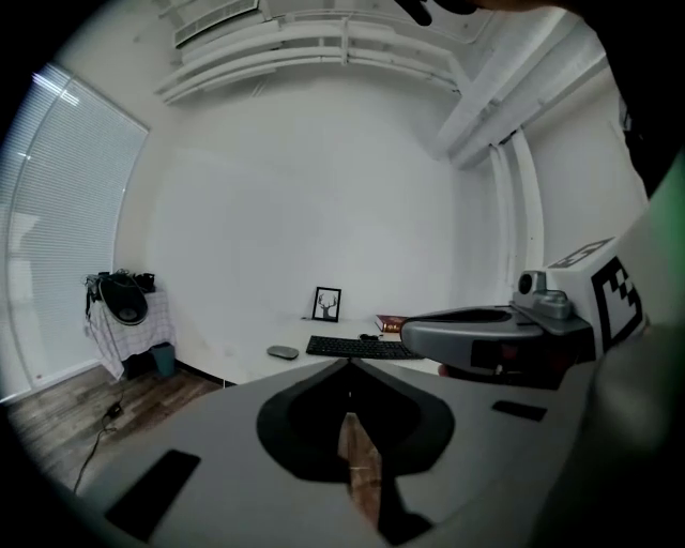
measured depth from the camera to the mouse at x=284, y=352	46.9 cm
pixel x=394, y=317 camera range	93.9 cm
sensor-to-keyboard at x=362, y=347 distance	56.6 cm
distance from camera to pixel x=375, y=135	95.4 cm
